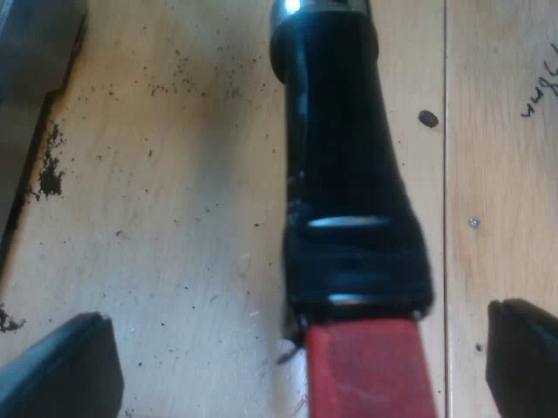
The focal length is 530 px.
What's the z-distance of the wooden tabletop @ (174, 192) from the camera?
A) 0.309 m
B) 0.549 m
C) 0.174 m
A)
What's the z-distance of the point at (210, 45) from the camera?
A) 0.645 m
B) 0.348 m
B)
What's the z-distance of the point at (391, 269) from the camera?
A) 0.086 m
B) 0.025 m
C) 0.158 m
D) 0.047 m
A)
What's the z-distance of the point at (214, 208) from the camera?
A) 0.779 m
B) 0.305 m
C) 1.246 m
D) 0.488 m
B)
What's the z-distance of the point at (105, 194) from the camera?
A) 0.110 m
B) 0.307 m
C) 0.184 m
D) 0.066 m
B)
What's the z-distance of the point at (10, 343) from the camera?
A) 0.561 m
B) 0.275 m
B)
